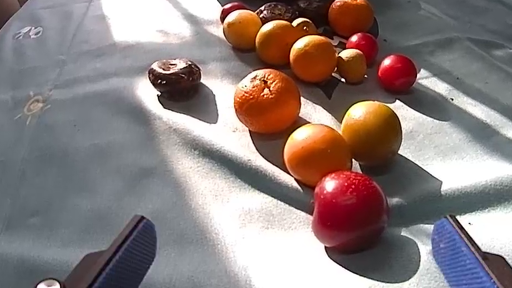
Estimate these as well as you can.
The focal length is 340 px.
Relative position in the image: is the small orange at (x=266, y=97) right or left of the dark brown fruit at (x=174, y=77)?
Right.

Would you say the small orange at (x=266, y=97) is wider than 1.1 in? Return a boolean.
True

